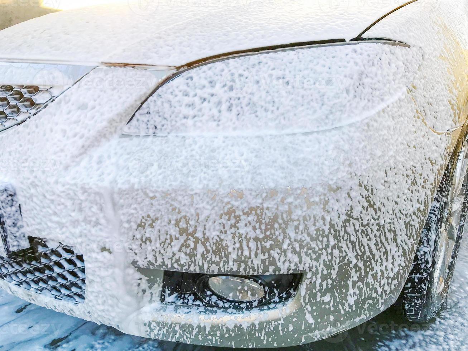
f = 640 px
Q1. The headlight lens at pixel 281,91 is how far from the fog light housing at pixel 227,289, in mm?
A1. 404mm.

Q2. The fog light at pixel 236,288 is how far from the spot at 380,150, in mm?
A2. 388mm.

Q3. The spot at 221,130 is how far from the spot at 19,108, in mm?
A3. 455mm.

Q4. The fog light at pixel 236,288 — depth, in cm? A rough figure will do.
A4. 127cm.

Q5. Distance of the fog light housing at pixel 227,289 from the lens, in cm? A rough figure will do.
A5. 128cm.

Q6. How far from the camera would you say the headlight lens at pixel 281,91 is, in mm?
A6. 1241mm.

